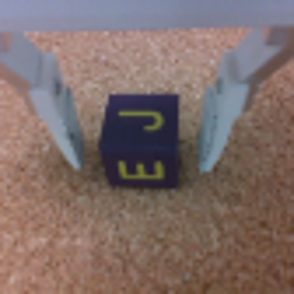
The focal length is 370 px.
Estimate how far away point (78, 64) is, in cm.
25.0
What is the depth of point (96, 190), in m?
0.19
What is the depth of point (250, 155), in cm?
19.5
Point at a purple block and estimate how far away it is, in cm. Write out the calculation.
Position in the image: (138, 141)
Endpoints: (138, 96), (138, 183)
Apparent size = 183 − 96 = 87 px
Real size ≈ 4.2 cm
Distance = focal length × real size ÷ apparent size = 370 × 4.2 ÷ 87 = 17.9 cm
